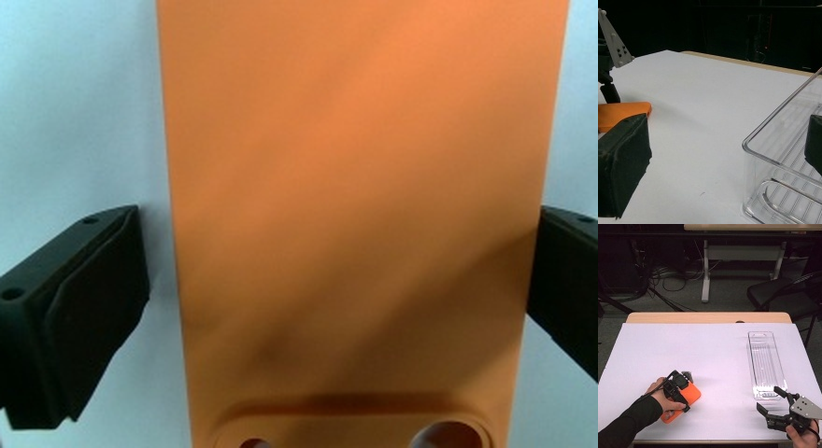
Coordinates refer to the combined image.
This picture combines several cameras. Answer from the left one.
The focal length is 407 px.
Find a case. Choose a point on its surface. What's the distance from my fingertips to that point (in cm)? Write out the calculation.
Where the fingertips would meet: pixel (342, 231), depth ≈ 11.2 cm
Case: pixel (359, 204), depth ≈ 7.6 cm
Forward = object depth − fingertip depth = 7.6 − 11.2 = -3.6 cm
Right of the fingertips ≈ 0.0 cm
Down from the fingertips ≈ -0.6 cm
Distance = √(forward² + right² + down²) = √((-3.6)² + 0.0² + (-0.6)²) = 3.6 cm
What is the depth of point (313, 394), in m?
0.086
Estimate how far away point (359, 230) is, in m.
0.077
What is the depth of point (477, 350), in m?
0.084
